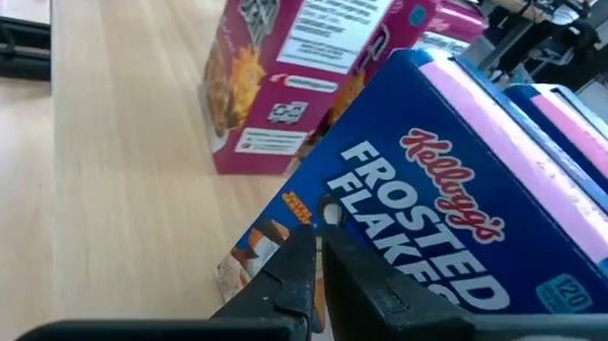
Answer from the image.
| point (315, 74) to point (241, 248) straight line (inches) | 3.3 |
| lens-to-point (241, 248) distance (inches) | 5.8 |
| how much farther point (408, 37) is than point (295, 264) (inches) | 3.8 |
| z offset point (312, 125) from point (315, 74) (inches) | 1.1 |
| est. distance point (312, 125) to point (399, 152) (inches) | 4.2 |
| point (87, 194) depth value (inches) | 6.4 |
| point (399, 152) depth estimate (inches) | 3.7 |
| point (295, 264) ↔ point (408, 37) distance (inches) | 5.3 |
